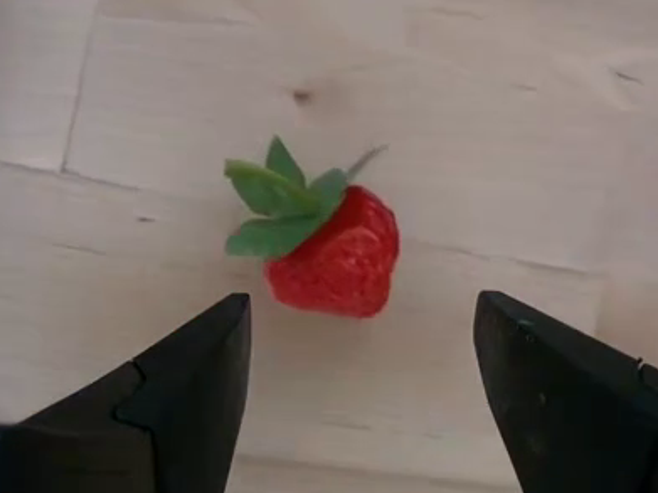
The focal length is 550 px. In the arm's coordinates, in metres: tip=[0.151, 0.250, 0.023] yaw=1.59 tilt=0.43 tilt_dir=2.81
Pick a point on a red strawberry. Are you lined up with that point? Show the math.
Red strawberry: pixel (329, 251)
Going straight down, the gripper lands at: (340, 311)
Offset right in the image ≈ -0.003 m
Offset up in the image ≈ 0.013 m
Image right, in the arm's axes = (cos(yaw), sin(yaw)) = (cos(1.59), sin(1.59)) = (-0.019, 1.000)
Image up, in the arm's axes = (-sin(yaw), cos(yaw)) = (-1.000, -0.019)
Move = offset right × image right + offset up × image up = -0.003 × (-0.019, 1.000) + 0.013 × (-1.000, -0.019) = (-0.013, -0.003) m
Target = tip + move = (0.151, 0.250) + (-0.013, -0.003) = (0.138, 0.247) m
Distance to move = √((-0.013)² + (-0.003)²) = 0.013 m
Lined up (within 0.02 m)? 0.013 < 0.02, so yes
